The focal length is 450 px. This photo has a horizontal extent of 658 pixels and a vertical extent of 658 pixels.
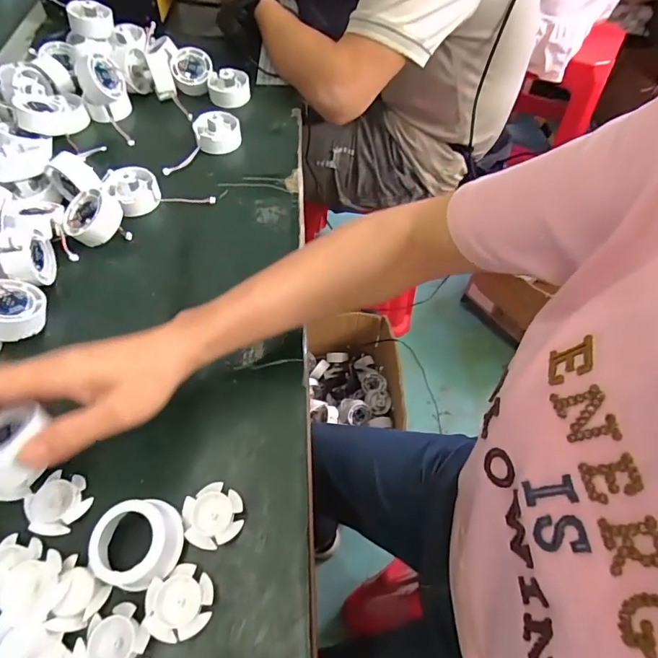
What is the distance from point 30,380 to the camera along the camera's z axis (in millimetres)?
269

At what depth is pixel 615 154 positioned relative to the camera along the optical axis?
24.1 cm

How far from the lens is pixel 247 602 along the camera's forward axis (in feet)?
0.969

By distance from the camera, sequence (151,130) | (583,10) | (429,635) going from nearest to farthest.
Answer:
(429,635)
(151,130)
(583,10)

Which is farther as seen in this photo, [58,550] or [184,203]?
[184,203]

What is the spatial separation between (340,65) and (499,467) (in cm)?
51.1

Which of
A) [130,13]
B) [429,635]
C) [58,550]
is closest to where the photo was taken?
[58,550]

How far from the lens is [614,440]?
0.201 m

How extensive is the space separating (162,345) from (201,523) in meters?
0.126

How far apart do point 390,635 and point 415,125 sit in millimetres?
763

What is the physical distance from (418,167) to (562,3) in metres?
0.771

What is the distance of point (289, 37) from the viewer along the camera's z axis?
60.8 cm

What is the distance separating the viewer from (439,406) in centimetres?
115.1

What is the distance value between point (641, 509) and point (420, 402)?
38.14 inches

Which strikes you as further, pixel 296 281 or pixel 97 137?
pixel 97 137

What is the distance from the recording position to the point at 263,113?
0.595 meters

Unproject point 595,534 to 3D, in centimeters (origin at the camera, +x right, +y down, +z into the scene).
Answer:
(11.8, 9.1, 20.1)

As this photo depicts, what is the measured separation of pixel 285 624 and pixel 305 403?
15.5 centimetres

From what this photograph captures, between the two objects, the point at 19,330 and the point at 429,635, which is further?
the point at 429,635

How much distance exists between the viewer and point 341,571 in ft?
3.097

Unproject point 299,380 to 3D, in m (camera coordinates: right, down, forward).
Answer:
(-0.026, 0.044, 0.388)

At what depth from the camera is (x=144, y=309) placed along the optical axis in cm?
42.5

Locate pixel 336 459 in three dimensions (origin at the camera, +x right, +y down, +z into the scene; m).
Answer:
(0.010, 0.164, 0.570)
